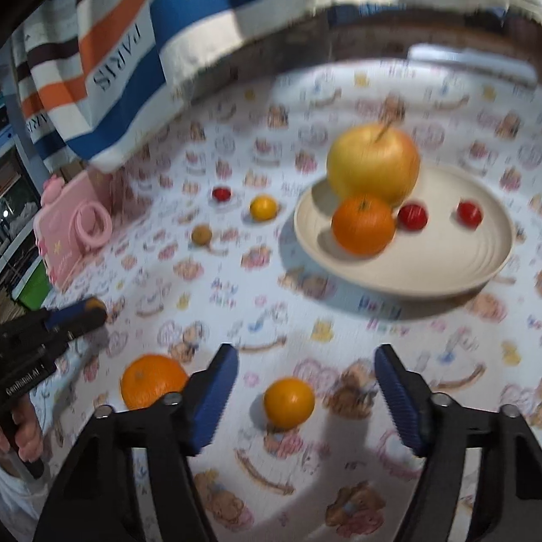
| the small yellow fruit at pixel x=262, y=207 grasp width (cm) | 3.1 |
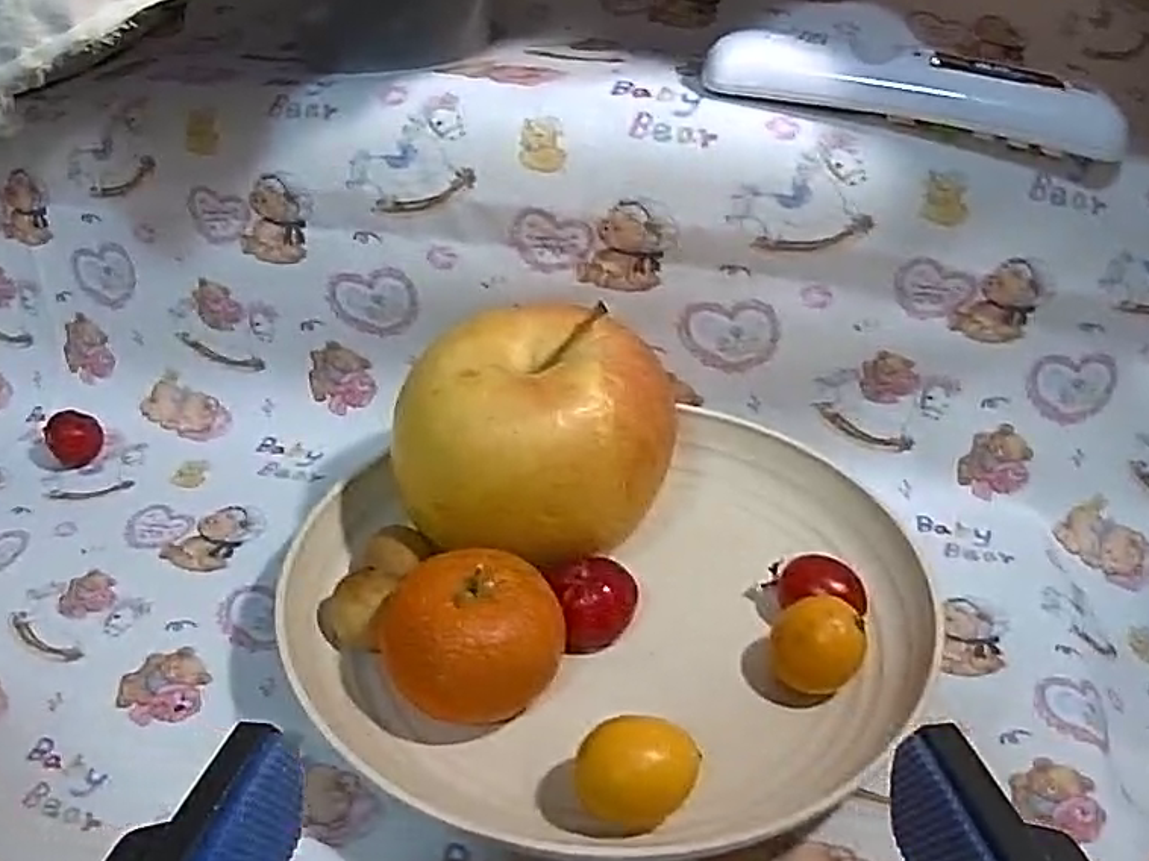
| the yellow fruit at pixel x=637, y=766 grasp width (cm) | 2.8 |
